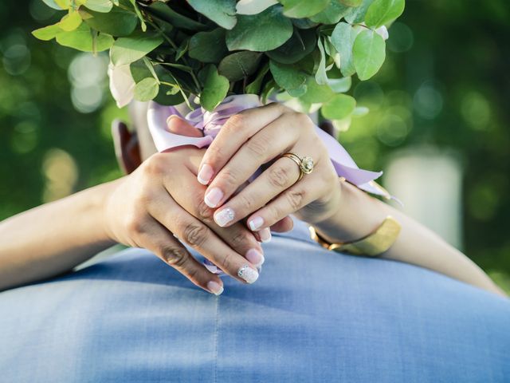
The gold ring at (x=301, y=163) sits 0.629m from the camera.
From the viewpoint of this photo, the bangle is 0.710m away.
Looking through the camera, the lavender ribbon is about 0.646m away.
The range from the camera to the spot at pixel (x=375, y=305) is 0.661m.
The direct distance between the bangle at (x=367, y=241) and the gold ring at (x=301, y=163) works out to 0.109m.
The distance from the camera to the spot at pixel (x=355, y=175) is 0.683m.
